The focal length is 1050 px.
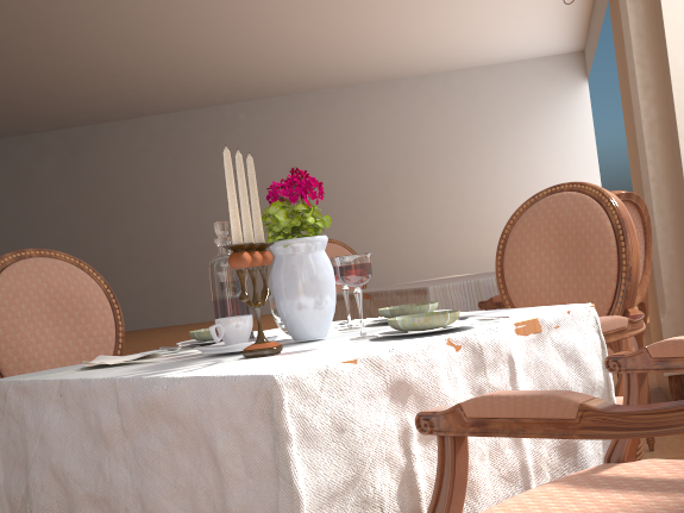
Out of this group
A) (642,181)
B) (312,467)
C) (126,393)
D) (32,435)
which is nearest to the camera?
(312,467)

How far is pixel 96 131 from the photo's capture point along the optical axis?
66.9ft

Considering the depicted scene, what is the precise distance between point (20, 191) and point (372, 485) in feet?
66.7

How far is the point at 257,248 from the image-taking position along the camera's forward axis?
5.59 feet

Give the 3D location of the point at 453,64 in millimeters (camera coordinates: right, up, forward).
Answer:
(1973, 3378, 18481)

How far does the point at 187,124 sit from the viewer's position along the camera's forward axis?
2004 cm

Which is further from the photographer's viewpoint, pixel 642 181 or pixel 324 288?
pixel 642 181

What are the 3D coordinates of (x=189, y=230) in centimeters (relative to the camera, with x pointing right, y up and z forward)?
(-287, 50, 2007)

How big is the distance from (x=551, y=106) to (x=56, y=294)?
17.0 m

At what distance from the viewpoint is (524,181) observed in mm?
18842

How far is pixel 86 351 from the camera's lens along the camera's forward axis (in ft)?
8.32

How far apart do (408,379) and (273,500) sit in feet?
0.88

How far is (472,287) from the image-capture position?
3.92m

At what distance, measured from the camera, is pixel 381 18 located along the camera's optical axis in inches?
559

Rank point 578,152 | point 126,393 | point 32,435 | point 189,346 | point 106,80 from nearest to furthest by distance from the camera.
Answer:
point 126,393, point 32,435, point 189,346, point 106,80, point 578,152

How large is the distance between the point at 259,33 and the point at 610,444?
516 inches

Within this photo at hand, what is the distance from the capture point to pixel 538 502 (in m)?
1.50

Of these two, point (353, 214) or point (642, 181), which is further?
point (353, 214)

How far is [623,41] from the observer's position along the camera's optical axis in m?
4.59

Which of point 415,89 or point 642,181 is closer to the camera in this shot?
point 642,181

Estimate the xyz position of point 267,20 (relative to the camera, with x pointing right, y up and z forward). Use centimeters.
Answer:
(-96, 303, 1359)

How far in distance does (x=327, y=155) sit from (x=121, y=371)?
1795cm

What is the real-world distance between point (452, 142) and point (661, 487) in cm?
1782
